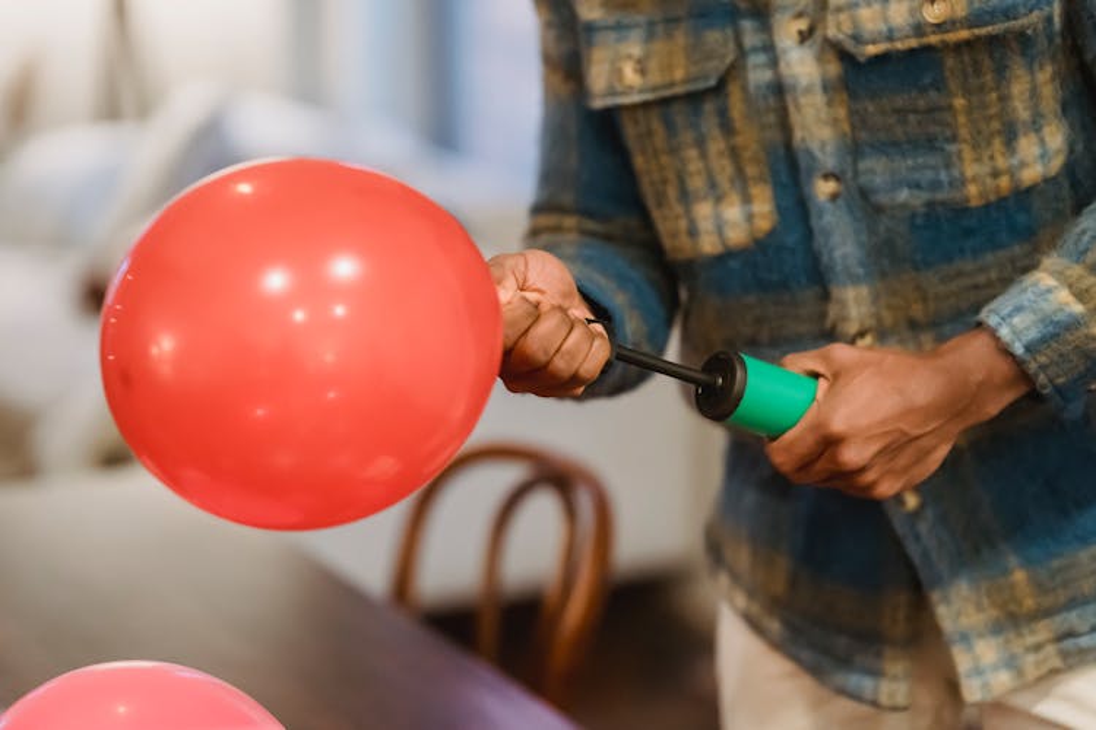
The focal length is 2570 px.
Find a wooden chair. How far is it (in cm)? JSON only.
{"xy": [570, 571], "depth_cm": 400.4}
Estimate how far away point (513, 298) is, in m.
2.664
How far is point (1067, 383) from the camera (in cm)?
272.8
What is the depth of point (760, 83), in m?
2.898
